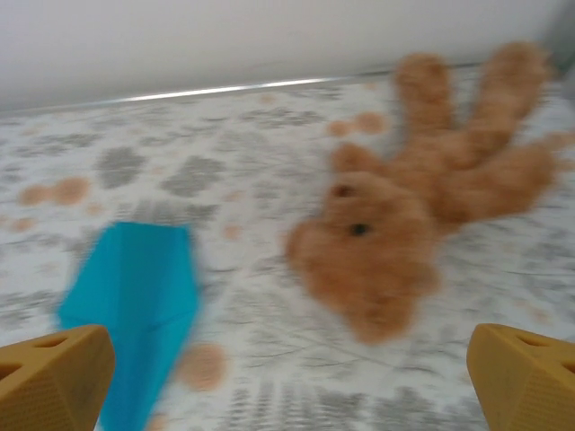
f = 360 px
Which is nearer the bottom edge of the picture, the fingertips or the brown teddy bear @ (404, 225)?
the fingertips

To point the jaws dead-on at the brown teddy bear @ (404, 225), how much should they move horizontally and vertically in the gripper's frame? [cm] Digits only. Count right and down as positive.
[8.9, 5.5]

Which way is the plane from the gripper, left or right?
left

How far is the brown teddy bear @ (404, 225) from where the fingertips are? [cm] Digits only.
20.0

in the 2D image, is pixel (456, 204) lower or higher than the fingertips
higher

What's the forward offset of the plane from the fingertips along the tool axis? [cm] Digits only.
16.4

